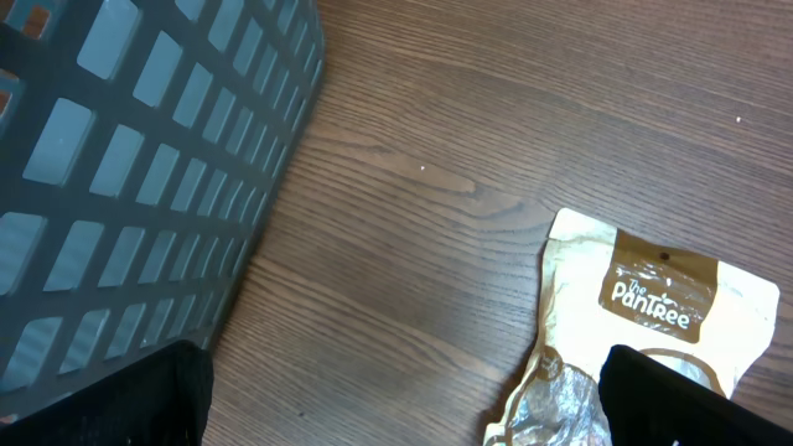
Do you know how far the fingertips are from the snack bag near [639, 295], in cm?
approximately 24.5cm

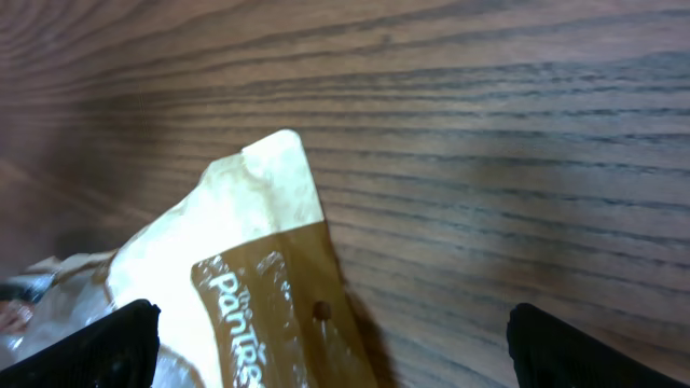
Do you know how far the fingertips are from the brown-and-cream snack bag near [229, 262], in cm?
approximately 6.5cm

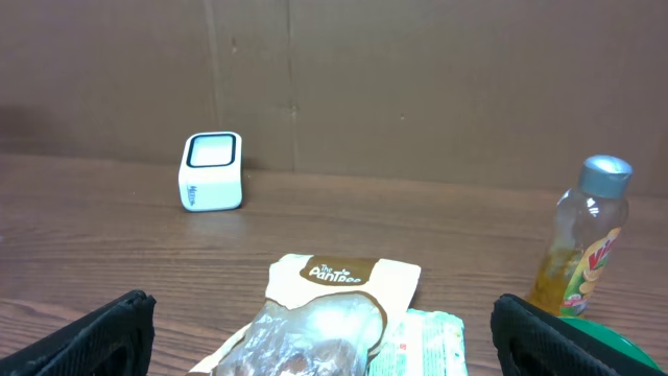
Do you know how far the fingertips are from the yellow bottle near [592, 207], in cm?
approximately 26.7cm

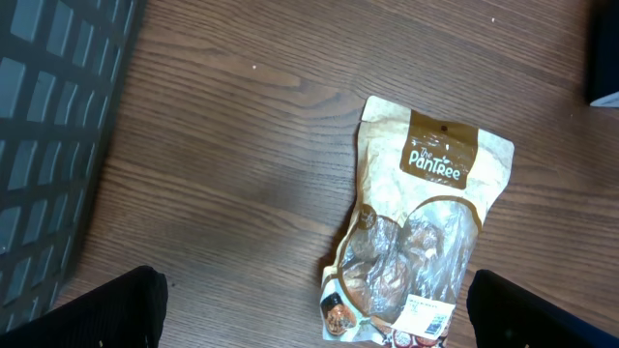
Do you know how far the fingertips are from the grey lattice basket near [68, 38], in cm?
approximately 19.0cm

